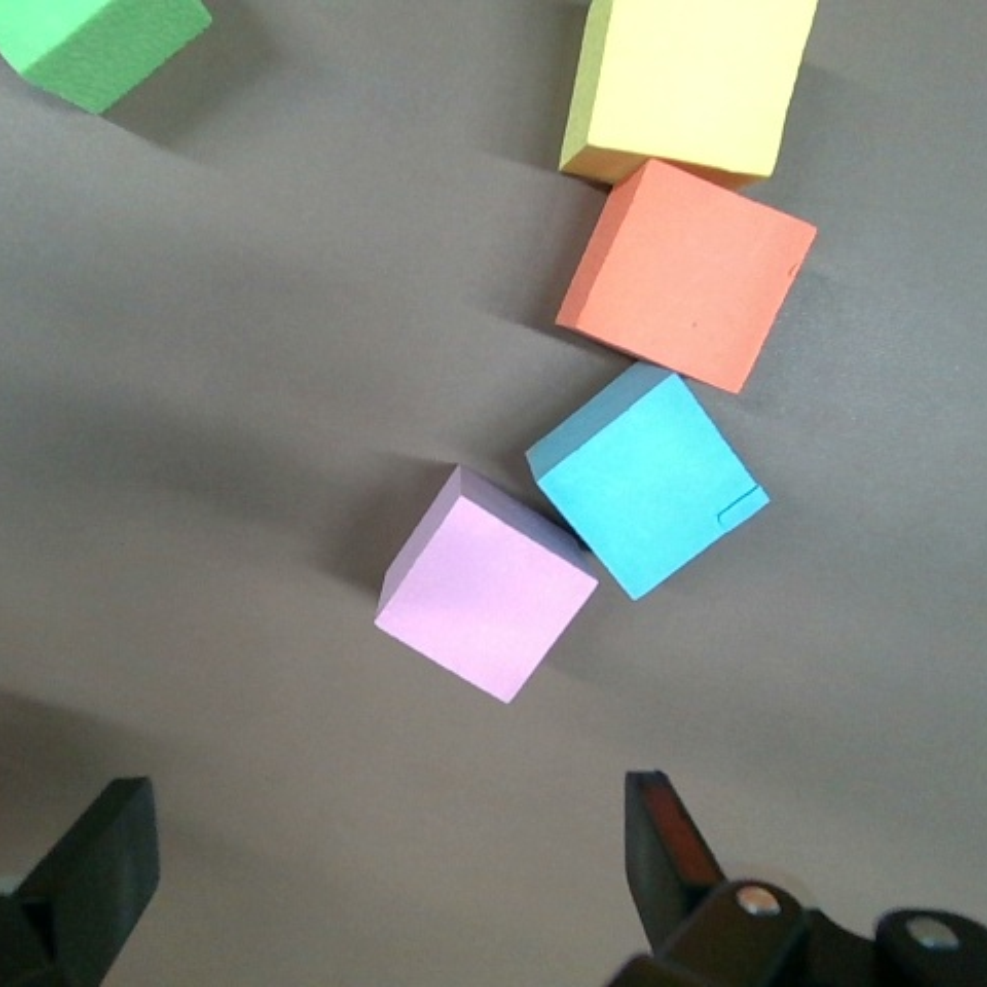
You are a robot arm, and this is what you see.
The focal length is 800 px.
Would you agree or disagree with calling it a mistake to say the yellow cube located at (x=683, y=81) is left of the gripper from the camera's view? agree
If the robot clears objects from left to right in the image, which does it pick first, the yellow cube located at (x=683, y=81) or the pink block located at (x=488, y=580)? the pink block
Sweeping across the image from its left edge, which of the pink block located at (x=488, y=580) or the light blue block located at (x=638, y=471) would the gripper draw level with first? the pink block
